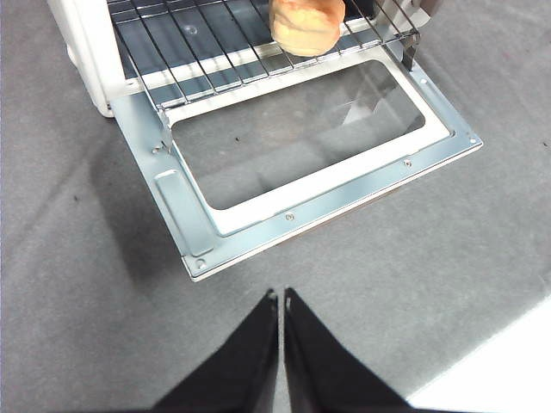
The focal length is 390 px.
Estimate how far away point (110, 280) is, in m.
0.295
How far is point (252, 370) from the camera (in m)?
0.076
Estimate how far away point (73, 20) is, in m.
0.239
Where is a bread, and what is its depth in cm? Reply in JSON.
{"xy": [305, 26], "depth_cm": 31.9}
